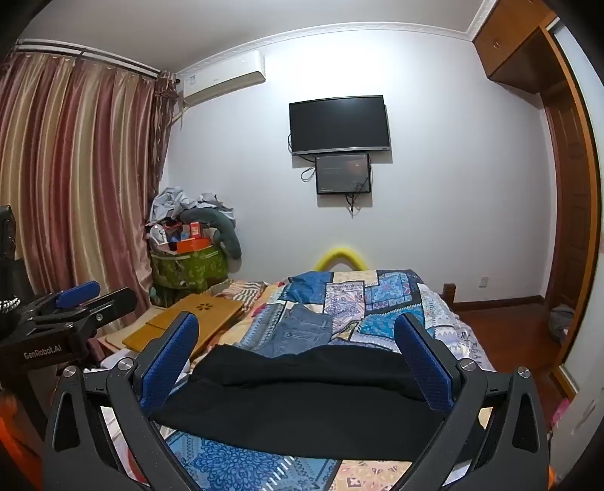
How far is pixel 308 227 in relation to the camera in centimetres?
181.5

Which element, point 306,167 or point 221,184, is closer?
point 306,167

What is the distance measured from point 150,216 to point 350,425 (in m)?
2.143

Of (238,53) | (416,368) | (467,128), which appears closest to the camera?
(416,368)

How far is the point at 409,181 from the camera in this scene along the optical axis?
1.521 meters

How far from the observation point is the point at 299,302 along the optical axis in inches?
37.63

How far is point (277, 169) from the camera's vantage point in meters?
1.778

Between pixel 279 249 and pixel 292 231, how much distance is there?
0.605ft

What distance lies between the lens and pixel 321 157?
1596 millimetres

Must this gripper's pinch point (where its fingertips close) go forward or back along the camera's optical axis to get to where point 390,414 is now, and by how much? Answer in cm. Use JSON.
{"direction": "forward", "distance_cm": 18.3}

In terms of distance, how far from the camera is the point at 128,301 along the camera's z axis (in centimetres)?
23.1

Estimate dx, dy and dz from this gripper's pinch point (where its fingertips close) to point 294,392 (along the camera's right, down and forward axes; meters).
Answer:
(-0.003, 0.234, 0.260)

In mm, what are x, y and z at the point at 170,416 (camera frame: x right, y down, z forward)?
(-242, 320, 317)

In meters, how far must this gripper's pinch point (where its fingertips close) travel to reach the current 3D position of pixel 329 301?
0.836

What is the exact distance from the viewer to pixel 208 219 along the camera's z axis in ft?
5.880

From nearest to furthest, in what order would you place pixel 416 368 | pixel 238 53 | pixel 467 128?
pixel 416 368 → pixel 467 128 → pixel 238 53

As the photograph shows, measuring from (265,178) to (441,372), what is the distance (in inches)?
74.12

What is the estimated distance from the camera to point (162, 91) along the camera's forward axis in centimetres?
164.4

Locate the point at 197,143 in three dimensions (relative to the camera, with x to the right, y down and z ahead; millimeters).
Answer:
(-930, -1018, 1910)

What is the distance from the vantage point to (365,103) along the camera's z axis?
55.13 inches

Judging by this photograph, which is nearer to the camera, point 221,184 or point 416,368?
point 416,368

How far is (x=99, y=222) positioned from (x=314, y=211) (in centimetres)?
167.6

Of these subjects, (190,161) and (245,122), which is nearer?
(245,122)

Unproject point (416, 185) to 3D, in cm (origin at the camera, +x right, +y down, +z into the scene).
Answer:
(89.0, -48.3, 151.3)

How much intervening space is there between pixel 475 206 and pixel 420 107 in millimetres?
871

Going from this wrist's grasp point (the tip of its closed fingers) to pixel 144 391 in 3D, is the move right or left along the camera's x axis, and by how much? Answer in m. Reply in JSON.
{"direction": "left", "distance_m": 0.056}

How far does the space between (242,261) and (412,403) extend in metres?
1.850
